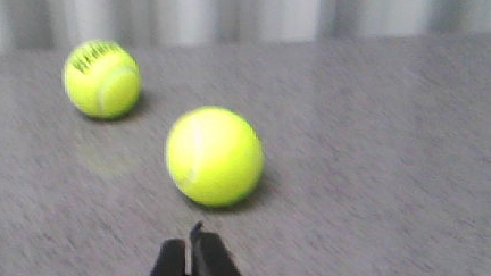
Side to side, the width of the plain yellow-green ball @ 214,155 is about 68 millimeters.
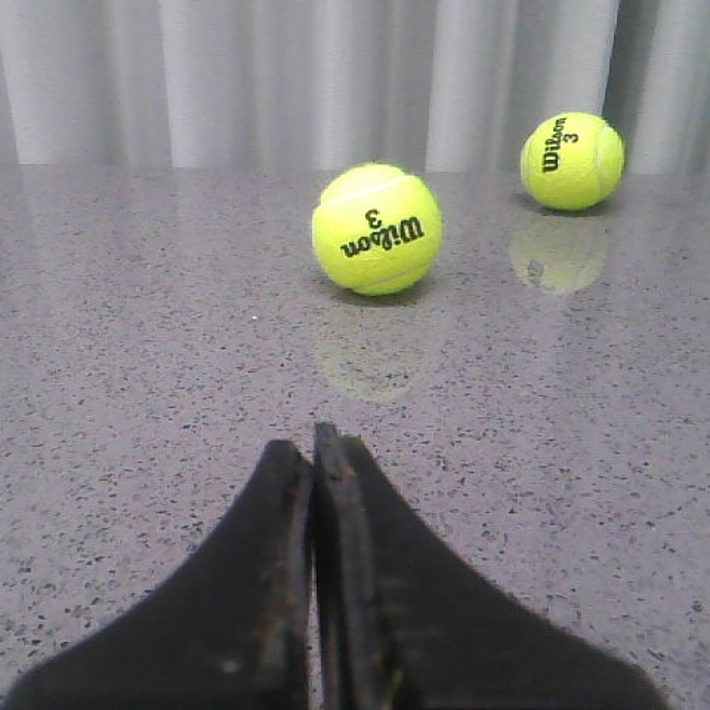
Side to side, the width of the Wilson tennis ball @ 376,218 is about 65 millimeters.
